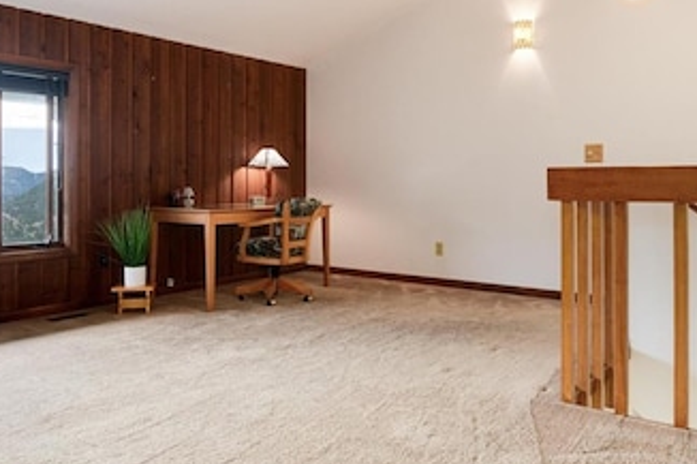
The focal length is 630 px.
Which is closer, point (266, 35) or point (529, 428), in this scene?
point (529, 428)

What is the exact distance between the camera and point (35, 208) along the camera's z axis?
447 centimetres

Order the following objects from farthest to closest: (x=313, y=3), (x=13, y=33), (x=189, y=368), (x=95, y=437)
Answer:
(x=313, y=3) → (x=13, y=33) → (x=189, y=368) → (x=95, y=437)

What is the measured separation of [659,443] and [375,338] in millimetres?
1762

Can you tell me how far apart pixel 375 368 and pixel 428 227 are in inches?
106

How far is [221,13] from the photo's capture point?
4.94m

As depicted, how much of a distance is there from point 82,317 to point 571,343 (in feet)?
10.5

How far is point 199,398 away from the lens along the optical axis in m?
2.72

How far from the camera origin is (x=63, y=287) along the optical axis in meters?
4.49

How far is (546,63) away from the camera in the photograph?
499cm

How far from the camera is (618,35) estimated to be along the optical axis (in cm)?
468

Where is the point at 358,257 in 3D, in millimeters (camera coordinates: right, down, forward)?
(86, 240, 6186)

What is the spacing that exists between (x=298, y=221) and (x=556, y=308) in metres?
2.03

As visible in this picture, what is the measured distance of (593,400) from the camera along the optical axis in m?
2.75

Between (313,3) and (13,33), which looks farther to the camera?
(313,3)

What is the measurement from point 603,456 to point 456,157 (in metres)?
3.60

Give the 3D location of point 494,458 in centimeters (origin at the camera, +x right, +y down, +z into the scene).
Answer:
(49, 75, 216)

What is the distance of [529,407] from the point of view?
263 centimetres

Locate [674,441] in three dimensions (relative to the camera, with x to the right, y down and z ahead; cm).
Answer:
(114, 73, 229)

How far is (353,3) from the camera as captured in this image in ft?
17.5

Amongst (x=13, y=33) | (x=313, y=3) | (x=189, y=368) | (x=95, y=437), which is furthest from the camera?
(x=313, y=3)

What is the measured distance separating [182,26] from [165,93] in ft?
1.84
